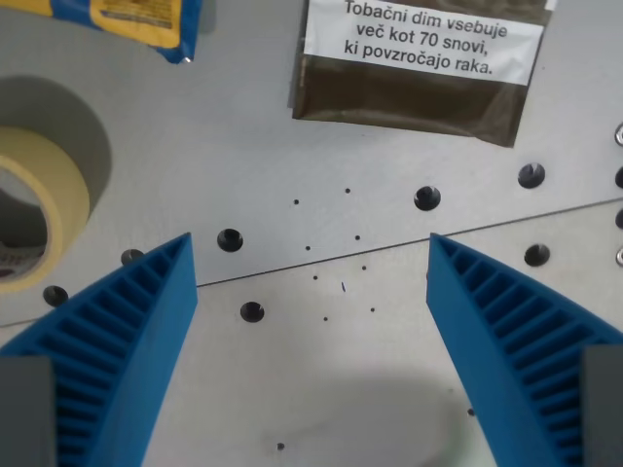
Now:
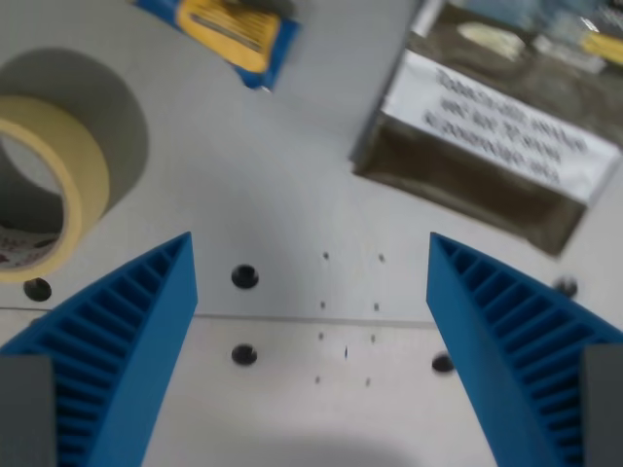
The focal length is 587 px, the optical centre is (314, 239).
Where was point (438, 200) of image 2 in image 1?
[381, 122]
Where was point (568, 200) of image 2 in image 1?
[506, 88]
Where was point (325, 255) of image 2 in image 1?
[296, 202]
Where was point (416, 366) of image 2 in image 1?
[411, 283]
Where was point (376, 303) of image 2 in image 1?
[356, 235]
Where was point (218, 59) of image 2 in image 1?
[144, 47]
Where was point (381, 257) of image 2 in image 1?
[348, 190]
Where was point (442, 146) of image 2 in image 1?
[369, 70]
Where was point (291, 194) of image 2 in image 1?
[247, 152]
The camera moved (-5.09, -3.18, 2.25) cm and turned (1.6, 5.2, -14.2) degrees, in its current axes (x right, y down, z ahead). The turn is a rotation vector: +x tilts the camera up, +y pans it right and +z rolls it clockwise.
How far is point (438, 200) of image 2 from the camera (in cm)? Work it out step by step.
Match in image 1: (381, 122)
Lens distortion: small
With the camera's turn undone = (381, 122) rotated by (-1.6, -5.2, 14.2) degrees = (352, 153)
Shift in x = 352 - 438 = -86 px
Pixels from centre = 352 - 314 = 38 px
Depth = (focal length * move right - pixels from centre * move ahead) / shift = (587 * (-5.09) - 38 * 2.25) / (-86) = (-2987.83 - 85.5) / (-86) = -3073.33 / (-86) = 35.7 cm
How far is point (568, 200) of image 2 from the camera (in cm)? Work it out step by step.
Match in image 1: (506, 88)
Lens distortion: small
With the camera's turn undone = (506, 88) rotated by (-1.6, -5.2, 14.2) degrees = (476, 152)
Shift in x = 476 - 568 = -92 px
Pixels from centre = 476 - 314 = 162 px
Depth = (focal length * move right - pixels from centre * move ahead) / shift = (587 * (-5.09) - 162 * 2.25) / (-92) = (-2987.83 - 364.5) / (-92) = -3352.33 / (-92) = 36.4 cm
